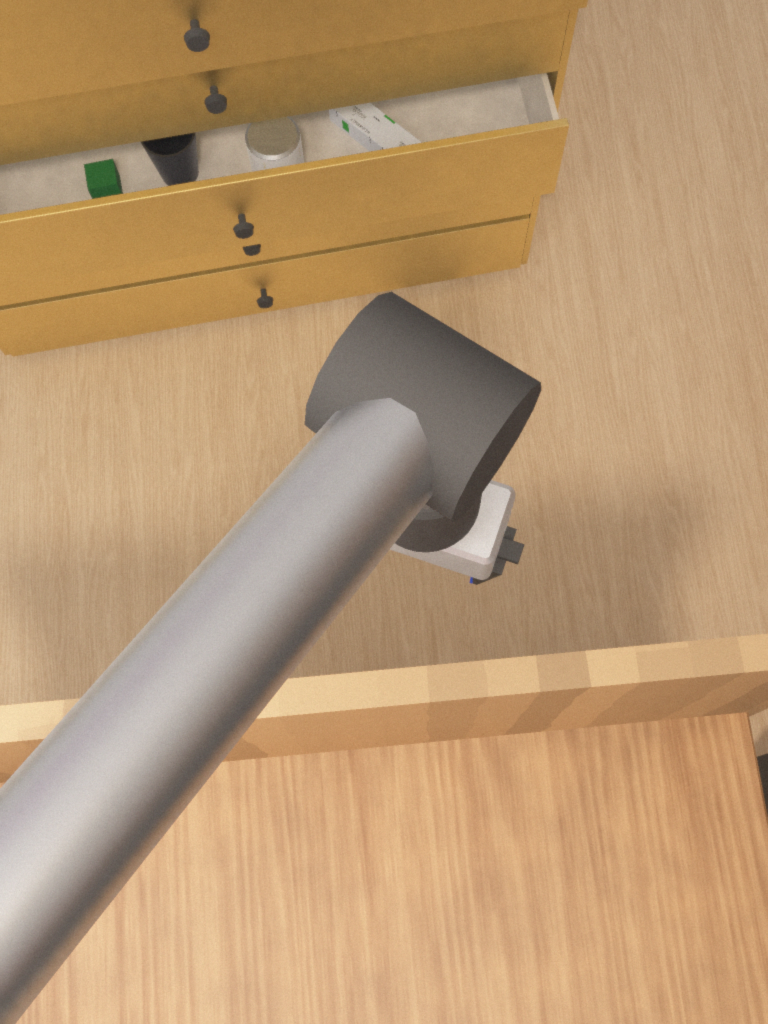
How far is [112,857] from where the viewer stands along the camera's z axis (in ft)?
1.160

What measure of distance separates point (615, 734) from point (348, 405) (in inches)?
18.29

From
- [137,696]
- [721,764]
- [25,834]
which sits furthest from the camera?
[721,764]

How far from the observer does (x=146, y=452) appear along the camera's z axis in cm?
188.7

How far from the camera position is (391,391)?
0.438 meters

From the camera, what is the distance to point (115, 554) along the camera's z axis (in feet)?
6.025

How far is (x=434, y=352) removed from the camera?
44.2 centimetres

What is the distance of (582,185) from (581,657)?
61.51 inches

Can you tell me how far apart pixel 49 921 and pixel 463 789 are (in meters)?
0.504

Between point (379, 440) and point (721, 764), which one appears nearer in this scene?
point (379, 440)

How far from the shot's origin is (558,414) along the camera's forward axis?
189.4 centimetres

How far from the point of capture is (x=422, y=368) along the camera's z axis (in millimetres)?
438

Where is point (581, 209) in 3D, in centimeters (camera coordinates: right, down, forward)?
(34.7, -53.1, 200.8)

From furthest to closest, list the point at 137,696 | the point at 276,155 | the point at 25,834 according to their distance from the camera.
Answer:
1. the point at 276,155
2. the point at 137,696
3. the point at 25,834

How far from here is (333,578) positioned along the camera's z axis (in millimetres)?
408

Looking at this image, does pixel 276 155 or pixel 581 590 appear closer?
pixel 276 155

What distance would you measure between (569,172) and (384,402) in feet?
5.647

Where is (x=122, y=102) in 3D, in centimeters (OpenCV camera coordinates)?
(-31.6, -49.5, 138.2)

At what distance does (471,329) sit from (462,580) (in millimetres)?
439

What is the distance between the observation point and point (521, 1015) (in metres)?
0.768

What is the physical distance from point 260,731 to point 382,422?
0.987 feet

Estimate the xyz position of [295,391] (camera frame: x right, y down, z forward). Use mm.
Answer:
(-148, -202, 1915)

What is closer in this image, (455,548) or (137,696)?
(137,696)
